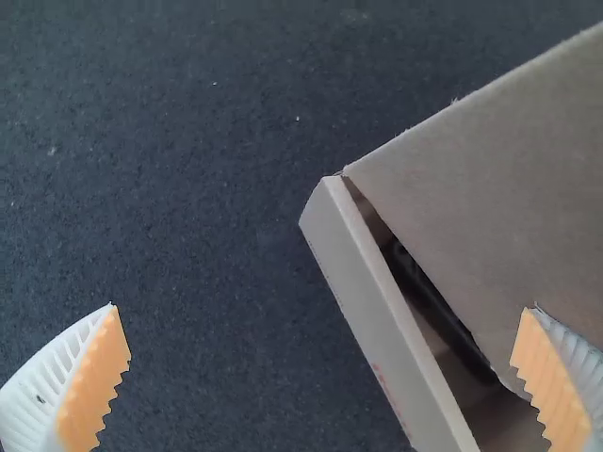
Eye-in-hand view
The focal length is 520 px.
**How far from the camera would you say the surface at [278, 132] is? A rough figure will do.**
26 cm or so.

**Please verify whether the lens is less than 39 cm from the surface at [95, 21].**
yes

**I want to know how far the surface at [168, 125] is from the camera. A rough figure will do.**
Approximately 25 cm.

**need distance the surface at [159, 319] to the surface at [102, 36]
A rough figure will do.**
Best guess: 16 cm.

